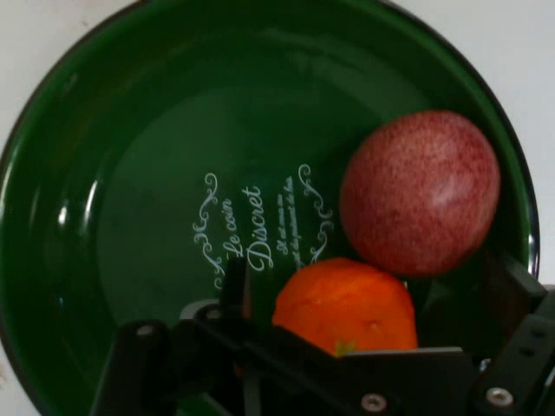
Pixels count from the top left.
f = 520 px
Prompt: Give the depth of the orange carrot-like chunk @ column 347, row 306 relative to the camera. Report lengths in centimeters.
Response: Approximately 17.8 cm.

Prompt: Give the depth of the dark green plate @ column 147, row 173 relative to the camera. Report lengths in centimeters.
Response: Approximately 24.5 cm.

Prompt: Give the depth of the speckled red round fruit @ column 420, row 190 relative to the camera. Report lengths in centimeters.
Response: Approximately 17.9 cm.

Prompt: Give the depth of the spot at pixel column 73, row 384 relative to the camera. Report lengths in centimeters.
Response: Approximately 23.3 cm.

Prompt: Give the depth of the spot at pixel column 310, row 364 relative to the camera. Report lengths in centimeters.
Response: Approximately 10.7 cm.

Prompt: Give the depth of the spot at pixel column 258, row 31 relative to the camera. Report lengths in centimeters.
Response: Approximately 23.1 cm.

